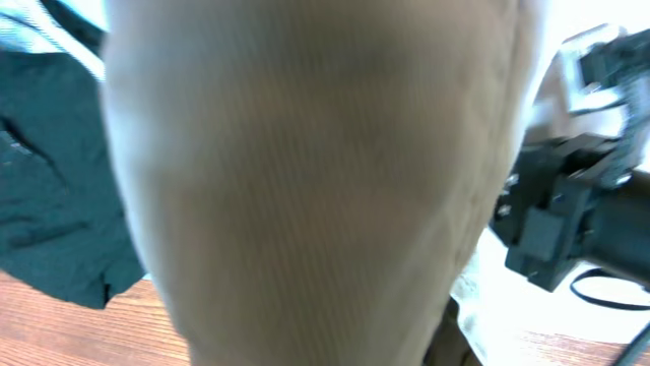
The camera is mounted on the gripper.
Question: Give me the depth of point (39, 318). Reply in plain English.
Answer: Around 462mm.

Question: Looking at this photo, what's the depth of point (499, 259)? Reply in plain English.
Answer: Roughly 293mm from the viewpoint.

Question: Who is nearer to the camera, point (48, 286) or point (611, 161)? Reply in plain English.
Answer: Point (611, 161) is closer to the camera.

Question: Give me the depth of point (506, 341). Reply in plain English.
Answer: Estimated at 314mm.

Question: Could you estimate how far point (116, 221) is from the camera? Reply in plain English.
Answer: The depth is 294mm.

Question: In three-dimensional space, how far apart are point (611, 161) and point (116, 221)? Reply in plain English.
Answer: About 358mm, straight-line.

